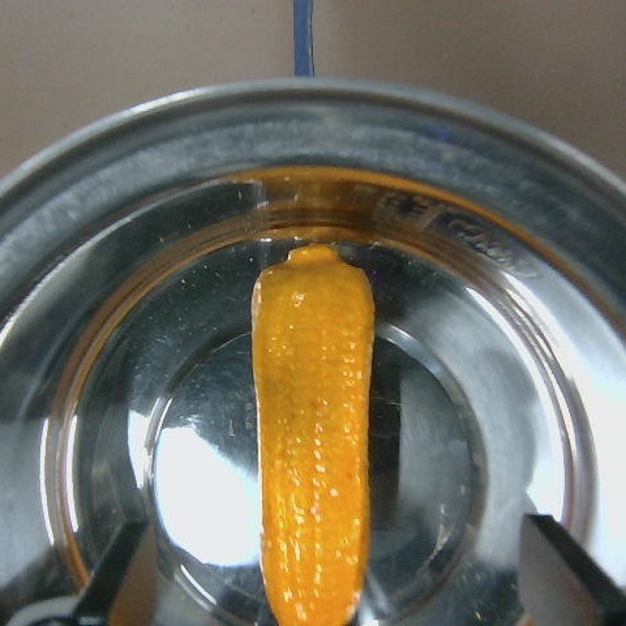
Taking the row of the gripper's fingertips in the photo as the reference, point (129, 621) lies below it.
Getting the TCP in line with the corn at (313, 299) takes 0 cm left and 6 cm up.
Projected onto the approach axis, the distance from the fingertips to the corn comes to 5 cm.
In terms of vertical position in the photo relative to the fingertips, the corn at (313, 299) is further up.
